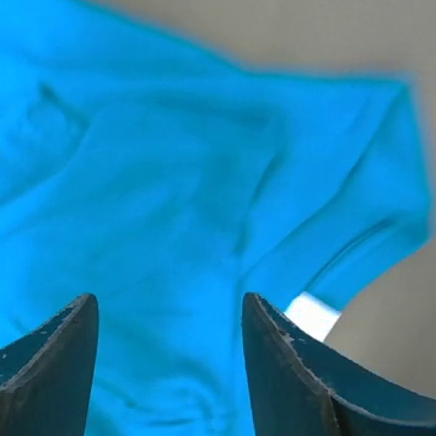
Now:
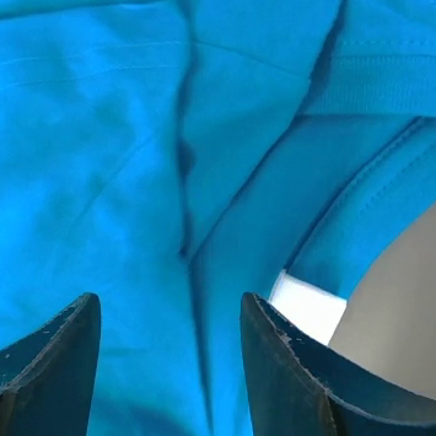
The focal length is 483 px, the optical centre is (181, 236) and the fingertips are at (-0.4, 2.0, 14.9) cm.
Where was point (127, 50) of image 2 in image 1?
[240, 137]
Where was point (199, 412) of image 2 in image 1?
[226, 365]
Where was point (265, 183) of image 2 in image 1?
[303, 235]
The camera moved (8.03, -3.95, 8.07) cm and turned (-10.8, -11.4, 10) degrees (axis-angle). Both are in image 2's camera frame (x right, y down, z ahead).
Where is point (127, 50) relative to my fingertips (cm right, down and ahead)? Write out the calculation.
Same point in image 1: (240, 137)
Lens distortion: small
With the camera's turn undone = (240, 137) rotated by (10.8, 11.4, -10) degrees = (319, 12)
Disparity in x = 319 - 127 = 192 px
Pixels from centre = 319 - 181 = 138 px
Depth = (focal length × move right - pixels from centre × move ahead) / disparity = (483 × 8.03 - 138 × 8.07) / 192 = (3878.49 - 1113.66) / 192 = 2764.83 / 192 = 14.4 cm
Right of the camera = (x - centre x) × depth / focal length = (127 - 181) × 14.4 / 483 = -1.6 cm
Down from the camera = (y - centre y) × depth / focal length = (50 - 236) × 14.4 / 483 = -5.5 cm
Offset = (right, down, depth) - fingertips = (-1.6, -5.5, 14.4) - (-0.4, 2.0, 14.9) = (-1.2, -7.5, -0.5) cm
If I closed now, would that point be between the fingertips? no
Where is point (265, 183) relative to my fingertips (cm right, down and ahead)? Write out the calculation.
Same point in image 1: (303, 235)
Lens distortion: small
With the camera's turn undone = (303, 235) rotated by (10.8, 11.4, -10) degrees = (406, 107)
Disparity in x = 406 - 265 = 141 px
Pixels from centre = 406 - 181 = 225 px
Depth = (focal length × move right - pixels from centre × move ahead) / disparity = (483 × 8.03 - 225 × 8.07) / 141 = (3878.49 - 1815.75) / 141 = 2062.74 / 141 = 14.6 cm
Right of the camera = (x - centre x) × depth / focal length = (265 - 181) × 14.6 / 483 = 2.5 cm
Down from the camera = (y - centre y) × depth / focal length = (183 - 236) × 14.6 / 483 = -1.6 cm
Offset = (right, down, depth) - fingertips = (2.5, -1.6, 14.6) - (-0.4, 2.0, 14.9) = (2.9, -3.6, -0.3) cm
If I closed now, would that point be between the fingertips? no
